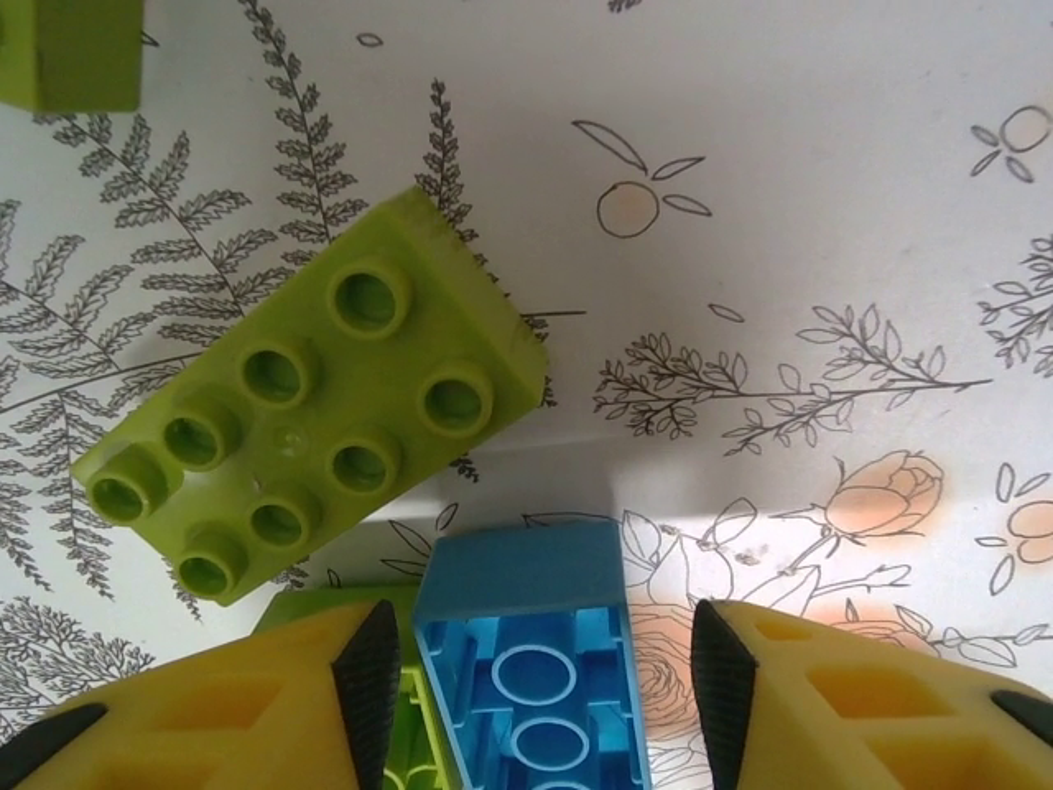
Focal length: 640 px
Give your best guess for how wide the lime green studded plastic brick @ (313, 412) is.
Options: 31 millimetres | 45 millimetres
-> 31 millimetres
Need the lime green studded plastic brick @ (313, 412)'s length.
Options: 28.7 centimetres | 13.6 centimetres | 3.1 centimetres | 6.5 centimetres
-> 6.5 centimetres
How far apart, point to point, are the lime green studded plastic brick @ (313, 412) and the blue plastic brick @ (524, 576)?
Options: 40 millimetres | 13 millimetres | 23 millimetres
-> 40 millimetres
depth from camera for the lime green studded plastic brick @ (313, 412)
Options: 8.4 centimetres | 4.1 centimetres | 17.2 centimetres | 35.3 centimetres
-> 8.4 centimetres
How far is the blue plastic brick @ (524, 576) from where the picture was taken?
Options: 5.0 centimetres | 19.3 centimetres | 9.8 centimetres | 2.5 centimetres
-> 9.8 centimetres
